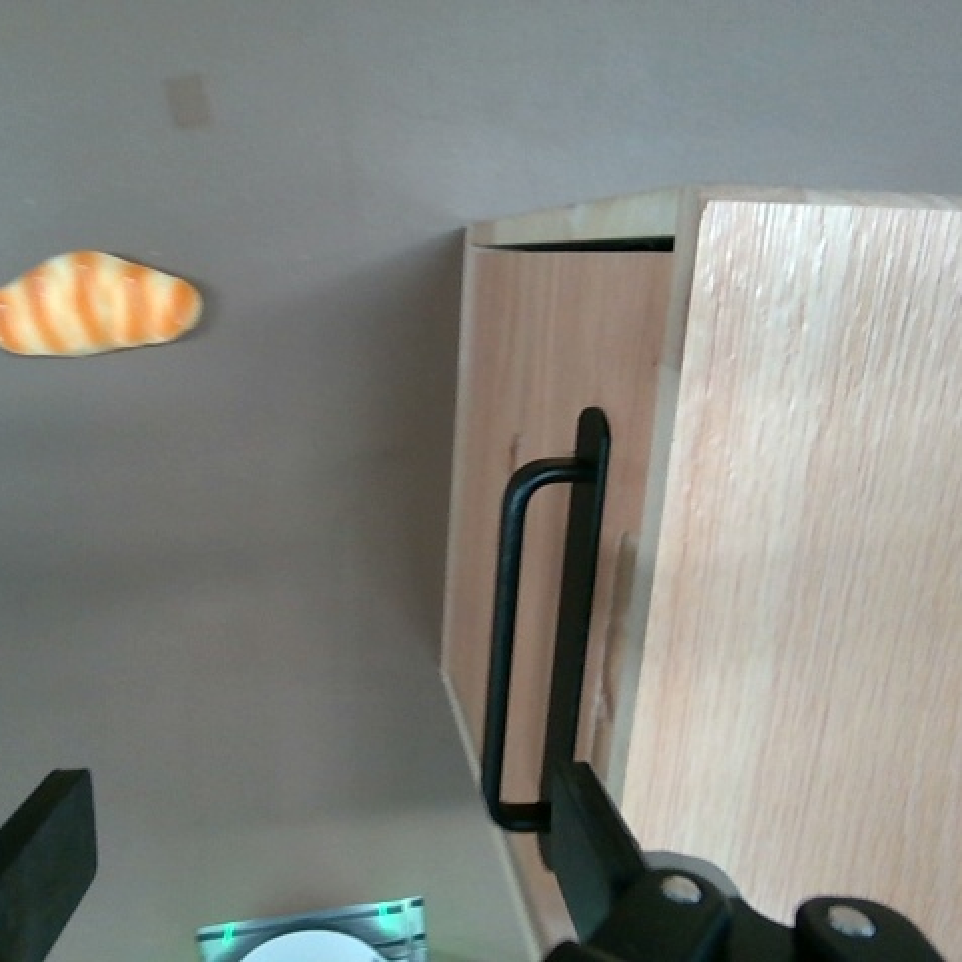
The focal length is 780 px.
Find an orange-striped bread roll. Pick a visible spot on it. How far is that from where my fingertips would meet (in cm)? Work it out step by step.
Where the fingertips would meet: pixel (319, 741), depth ≈ 16.3 cm
Orange-striped bread roll: pixel (87, 301), depth ≈ 47.5 cm
Ahead = object depth - fingertip depth = 47.5 - 16.3 = 31.2 cm
Right of the fingertips ≈ -16.6 cm
Down from the fingertips ≈ -17.0 cm
Straight-line distance = √(ahead² + right² + down²) = √(31.2² + (-16.6)² + (-17.0)²) = 39.2 cm
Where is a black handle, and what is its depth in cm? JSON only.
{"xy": [582, 471], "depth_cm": 29.4}
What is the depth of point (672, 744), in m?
0.257
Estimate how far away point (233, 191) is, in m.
0.498
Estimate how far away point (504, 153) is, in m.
0.507
